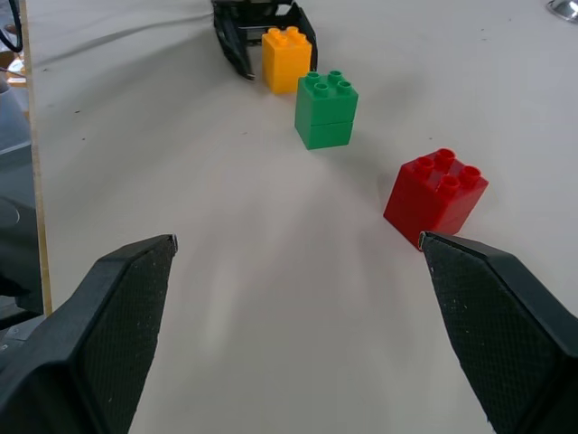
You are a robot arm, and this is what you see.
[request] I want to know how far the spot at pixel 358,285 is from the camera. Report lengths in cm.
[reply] about 16.7 centimetres
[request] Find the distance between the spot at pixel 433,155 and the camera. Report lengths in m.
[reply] about 0.183 metres
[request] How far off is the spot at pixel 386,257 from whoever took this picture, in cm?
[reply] about 17.9 centimetres
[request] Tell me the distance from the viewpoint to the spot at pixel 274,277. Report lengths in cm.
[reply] about 16.9 centimetres
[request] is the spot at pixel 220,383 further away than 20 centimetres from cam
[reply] no
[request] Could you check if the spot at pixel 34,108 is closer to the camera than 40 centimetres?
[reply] yes
